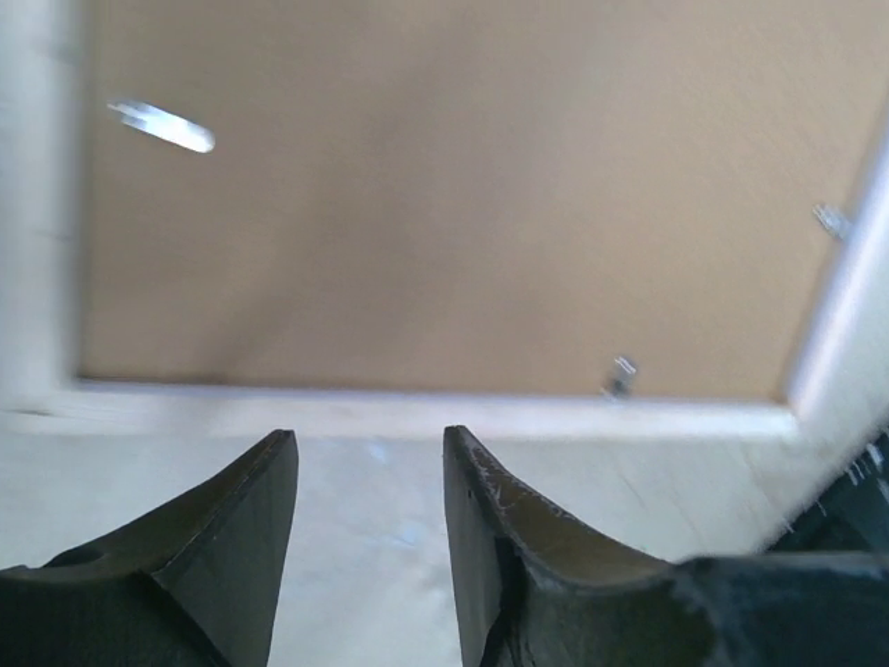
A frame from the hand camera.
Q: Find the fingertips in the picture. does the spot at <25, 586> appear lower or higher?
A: Lower.
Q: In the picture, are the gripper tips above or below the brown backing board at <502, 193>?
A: Below.
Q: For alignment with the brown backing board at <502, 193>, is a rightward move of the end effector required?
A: Yes.
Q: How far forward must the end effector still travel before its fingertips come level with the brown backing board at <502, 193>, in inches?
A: 4.2 in.
